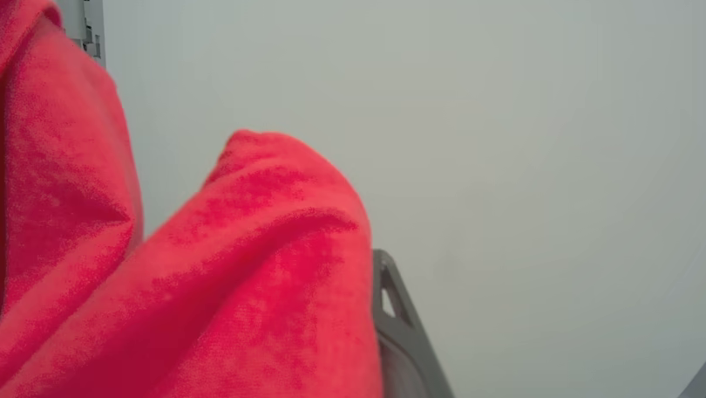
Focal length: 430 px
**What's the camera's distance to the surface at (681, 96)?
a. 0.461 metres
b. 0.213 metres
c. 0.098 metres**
a

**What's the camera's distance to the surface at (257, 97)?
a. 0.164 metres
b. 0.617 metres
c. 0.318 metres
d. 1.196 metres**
b

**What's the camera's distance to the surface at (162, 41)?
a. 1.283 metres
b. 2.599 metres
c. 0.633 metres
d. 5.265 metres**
c

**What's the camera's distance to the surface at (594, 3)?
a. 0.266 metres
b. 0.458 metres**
b

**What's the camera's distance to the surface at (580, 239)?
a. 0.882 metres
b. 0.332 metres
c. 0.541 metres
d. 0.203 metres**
c

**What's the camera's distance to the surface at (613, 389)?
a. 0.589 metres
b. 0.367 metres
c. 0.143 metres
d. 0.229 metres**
a

